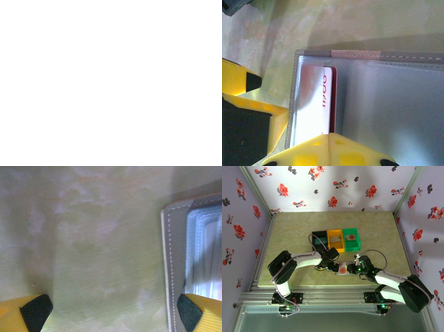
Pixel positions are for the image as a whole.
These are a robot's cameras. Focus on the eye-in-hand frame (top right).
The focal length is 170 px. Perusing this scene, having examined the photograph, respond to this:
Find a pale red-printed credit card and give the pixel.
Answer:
(327, 89)

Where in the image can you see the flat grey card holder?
(410, 114)

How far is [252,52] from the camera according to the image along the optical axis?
249 millimetres

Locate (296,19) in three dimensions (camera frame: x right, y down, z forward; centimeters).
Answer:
(-3.9, -6.8, 17.5)

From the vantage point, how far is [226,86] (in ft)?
0.67

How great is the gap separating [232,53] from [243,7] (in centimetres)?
9.2

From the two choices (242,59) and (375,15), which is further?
(242,59)

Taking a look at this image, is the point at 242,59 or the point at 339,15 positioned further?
the point at 242,59

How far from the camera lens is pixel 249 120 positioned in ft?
0.37

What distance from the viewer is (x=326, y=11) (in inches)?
5.74

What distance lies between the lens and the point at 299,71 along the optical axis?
16.8 centimetres

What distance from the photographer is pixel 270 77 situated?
208mm

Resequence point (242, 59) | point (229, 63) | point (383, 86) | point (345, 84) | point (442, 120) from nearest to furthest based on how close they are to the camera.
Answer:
point (442, 120), point (383, 86), point (345, 84), point (229, 63), point (242, 59)

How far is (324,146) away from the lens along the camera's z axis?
0.08 metres

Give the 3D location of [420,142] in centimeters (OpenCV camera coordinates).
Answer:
(4.7, 3.2, 9.2)

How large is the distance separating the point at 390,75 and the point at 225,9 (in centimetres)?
25.8

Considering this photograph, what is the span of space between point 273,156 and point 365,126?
67 mm

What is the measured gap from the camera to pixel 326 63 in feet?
0.47

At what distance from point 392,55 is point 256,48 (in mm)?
204
